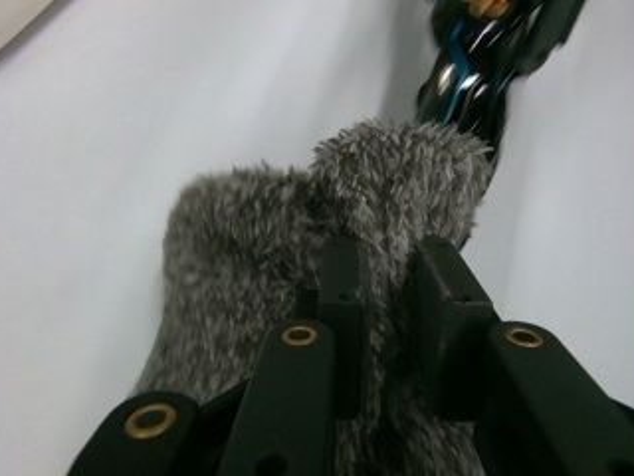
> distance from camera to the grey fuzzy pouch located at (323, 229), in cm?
10.1 centimeters from the camera.
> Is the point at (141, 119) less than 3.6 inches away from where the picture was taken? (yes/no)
No
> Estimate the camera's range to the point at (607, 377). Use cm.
Maybe 16.8 centimeters.
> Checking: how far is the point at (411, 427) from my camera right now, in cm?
Roughly 8.4 centimeters.
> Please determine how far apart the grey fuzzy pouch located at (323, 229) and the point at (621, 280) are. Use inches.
I get 6.2 inches.
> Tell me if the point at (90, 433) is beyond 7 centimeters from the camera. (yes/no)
Yes
